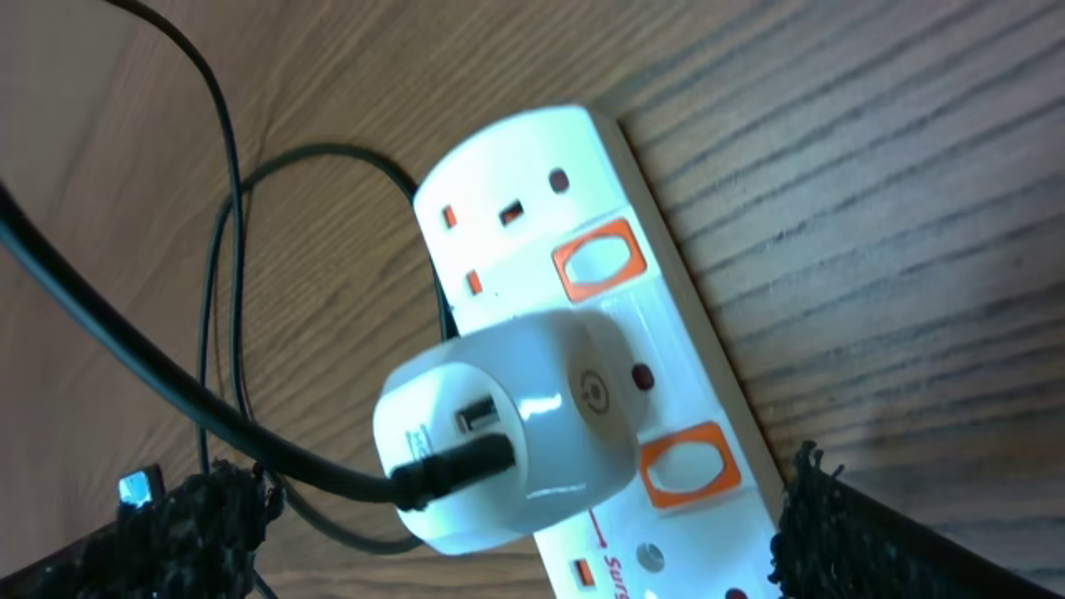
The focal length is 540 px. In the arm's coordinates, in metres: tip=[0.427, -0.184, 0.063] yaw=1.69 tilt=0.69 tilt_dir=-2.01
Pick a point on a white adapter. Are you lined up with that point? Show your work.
White adapter: at (516, 381)
Spot straight below the gripper: (579, 462)
Gap right in the image ≈ -0.013 m
Gap up in the image ≈ 0.016 m
Image right, in the arm's axes = (cos(yaw), sin(yaw)) = (cos(1.69), sin(1.69)) = (-0.119, 0.993)
Image up, in the arm's axes = (-sin(yaw), cos(yaw)) = (-0.993, -0.119)
Move = gap right · image right + gap up · image up = -0.013 · (-0.119, 0.993) + 0.016 · (-0.993, -0.119) = (-0.014, -0.015) m
New position = tip + move = (0.427, -0.184) + (-0.014, -0.015) = (0.413, -0.199) m
Length of the move = √((-0.014)² + (-0.015)²) = 0.021 m
Lined up (within 0.02 m)? 0.021 ≥ 0.02, so no
